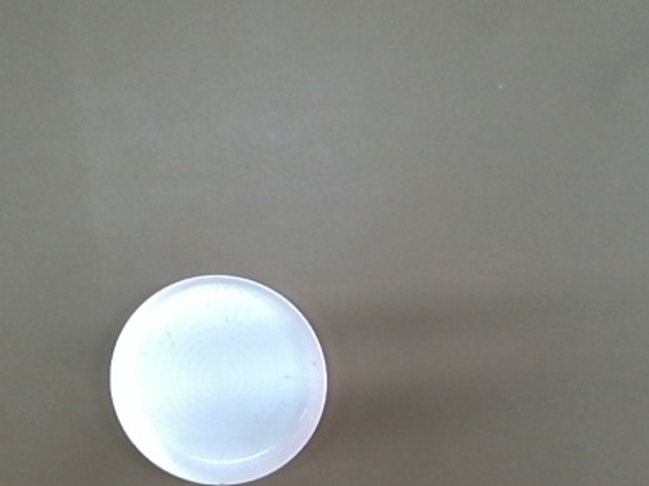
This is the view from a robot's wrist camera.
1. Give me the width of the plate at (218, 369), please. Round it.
0.19 metres.
